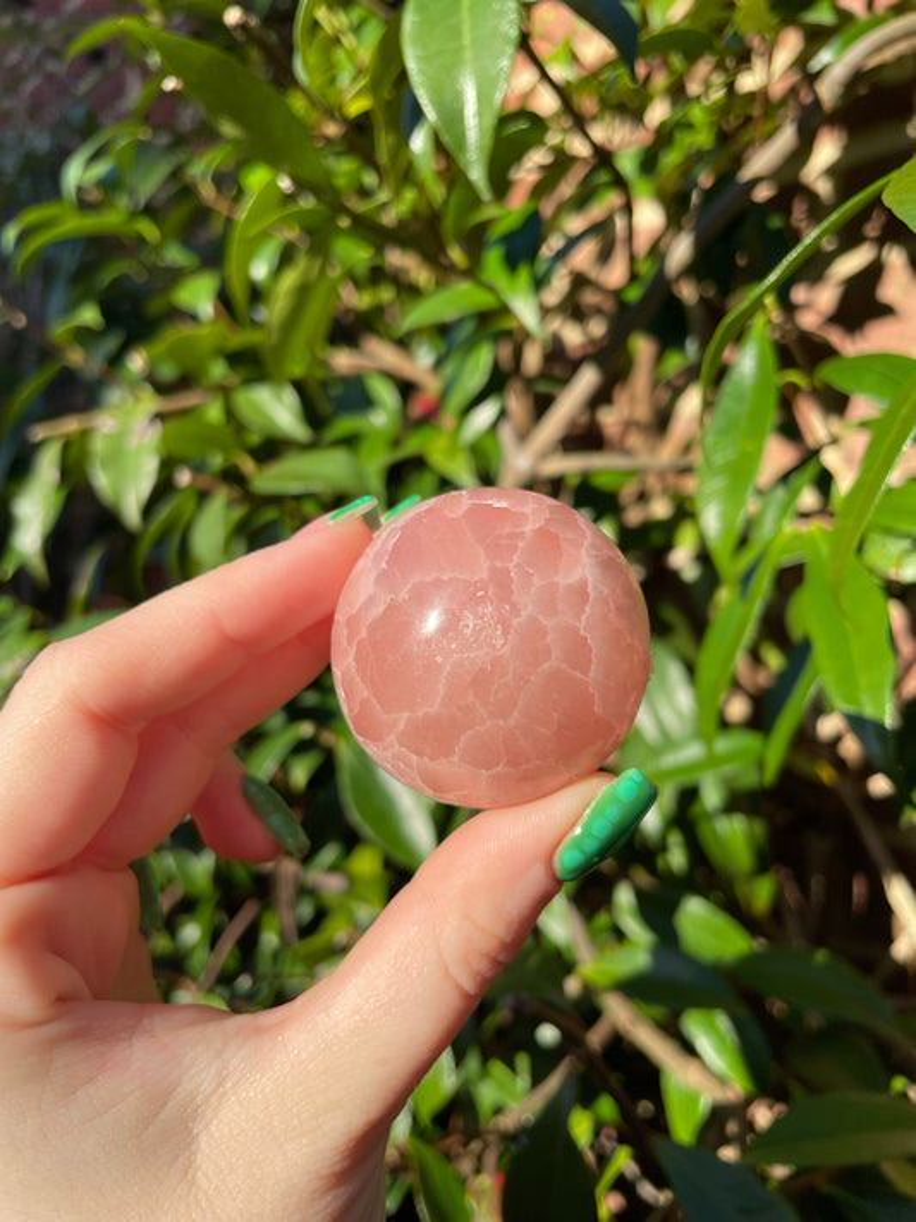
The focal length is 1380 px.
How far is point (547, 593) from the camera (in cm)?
23.3
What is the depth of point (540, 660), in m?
0.230
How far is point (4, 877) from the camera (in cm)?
24.7
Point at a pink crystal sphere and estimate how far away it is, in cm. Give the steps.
Pixel: (490, 647)
Endpoints: (377, 760), (604, 537)
Size in pixels = √((604 − 377)² + (760 − 537)²) = 318 px
Real size ≈ 5.4 cm
Depth = focal length × real size ÷ size in pixels = 1380 × 5.4 ÷ 318 = 23.4 cm
